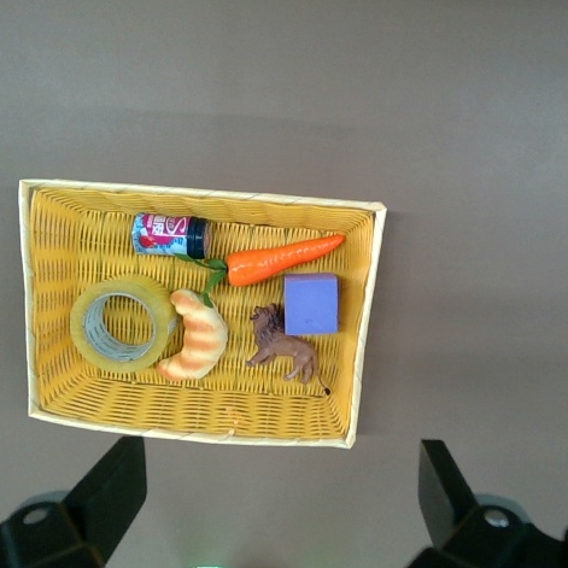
Say whether the small can @ (158, 233) is left of the gripper.
yes
How far forward of the tool tip is the small can @ (158, 233), along the tool axis? Round it.
36 cm
Give the fingertip-relative position of the purple cube @ (310, 293), gripper frame. Round it.
right by 1 cm, up by 0 cm and forward by 36 cm
Measure how far the toy carrot @ (246, 267) is from the gripper's fingertips. Round it.
39 cm
From the gripper's perspective, how far above or below its aim is the small can @ (158, 233)? Round it.
up by 7 cm
